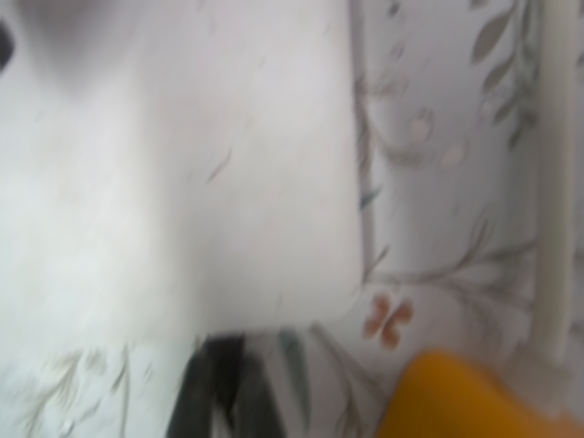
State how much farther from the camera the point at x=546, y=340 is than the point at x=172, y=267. 0.028m
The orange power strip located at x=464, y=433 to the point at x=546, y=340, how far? 0.039m
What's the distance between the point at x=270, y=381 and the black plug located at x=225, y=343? 0.018m
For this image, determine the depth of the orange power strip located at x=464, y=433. 0.094m
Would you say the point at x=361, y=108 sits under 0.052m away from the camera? nope
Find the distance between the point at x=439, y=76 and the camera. 0.098m
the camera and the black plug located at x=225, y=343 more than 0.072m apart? yep
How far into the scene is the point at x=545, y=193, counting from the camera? 0.110m
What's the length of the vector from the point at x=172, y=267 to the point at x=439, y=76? 0.082m
